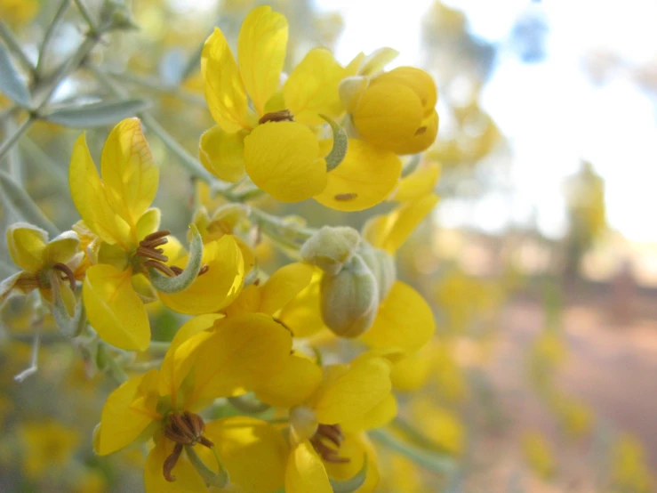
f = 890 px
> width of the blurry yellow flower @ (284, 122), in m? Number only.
0.023
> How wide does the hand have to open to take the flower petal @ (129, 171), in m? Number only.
0.005
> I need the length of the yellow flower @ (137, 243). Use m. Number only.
0.020
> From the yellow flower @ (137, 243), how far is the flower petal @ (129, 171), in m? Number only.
0.007
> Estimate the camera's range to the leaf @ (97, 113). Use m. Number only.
0.099
